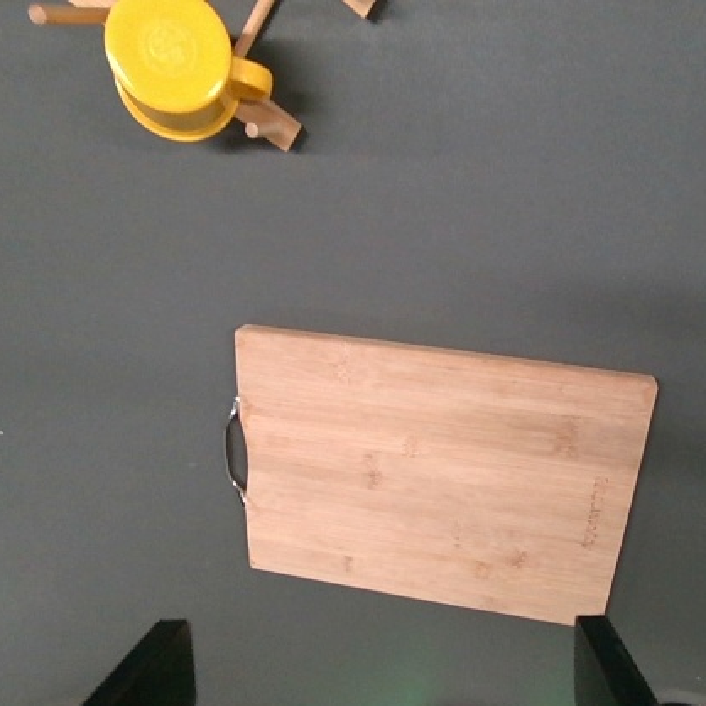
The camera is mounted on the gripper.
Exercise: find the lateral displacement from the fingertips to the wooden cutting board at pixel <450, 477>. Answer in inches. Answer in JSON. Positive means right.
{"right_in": 1.1}
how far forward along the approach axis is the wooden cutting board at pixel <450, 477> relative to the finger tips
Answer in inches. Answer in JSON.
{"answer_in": 14.8}
